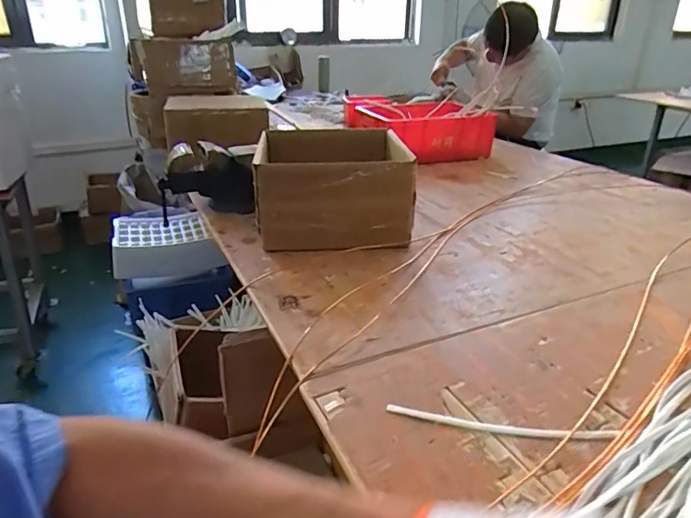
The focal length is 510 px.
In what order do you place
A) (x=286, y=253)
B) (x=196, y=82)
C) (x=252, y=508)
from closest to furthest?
(x=252, y=508) < (x=286, y=253) < (x=196, y=82)

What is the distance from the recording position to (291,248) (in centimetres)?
101.6

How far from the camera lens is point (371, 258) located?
977 millimetres

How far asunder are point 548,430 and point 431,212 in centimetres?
72.9

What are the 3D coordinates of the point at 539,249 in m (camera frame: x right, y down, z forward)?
(0.409, -0.019, 1.069)

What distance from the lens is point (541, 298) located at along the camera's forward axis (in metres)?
0.875

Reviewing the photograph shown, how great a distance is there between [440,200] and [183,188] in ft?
2.104

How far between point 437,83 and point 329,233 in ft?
5.376

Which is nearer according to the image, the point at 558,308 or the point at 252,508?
the point at 252,508

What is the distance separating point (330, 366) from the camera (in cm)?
69.0

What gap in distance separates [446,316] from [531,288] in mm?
201

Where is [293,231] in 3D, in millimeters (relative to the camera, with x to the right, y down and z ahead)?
(-101, -53, 982)

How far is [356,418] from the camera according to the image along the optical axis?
60.7 cm

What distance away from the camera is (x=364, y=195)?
1028 millimetres

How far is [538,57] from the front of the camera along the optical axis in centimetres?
227.3

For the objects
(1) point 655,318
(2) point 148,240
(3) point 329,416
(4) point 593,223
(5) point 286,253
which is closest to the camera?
(3) point 329,416

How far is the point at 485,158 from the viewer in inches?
69.82

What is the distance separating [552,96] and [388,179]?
64.95 inches

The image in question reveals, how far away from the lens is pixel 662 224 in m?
1.226

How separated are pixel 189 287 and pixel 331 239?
0.941m

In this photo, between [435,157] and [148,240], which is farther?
[148,240]

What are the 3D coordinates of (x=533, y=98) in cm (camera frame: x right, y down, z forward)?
(82.5, -70.4, 222.3)

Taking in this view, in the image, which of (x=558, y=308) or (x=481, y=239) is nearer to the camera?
(x=558, y=308)
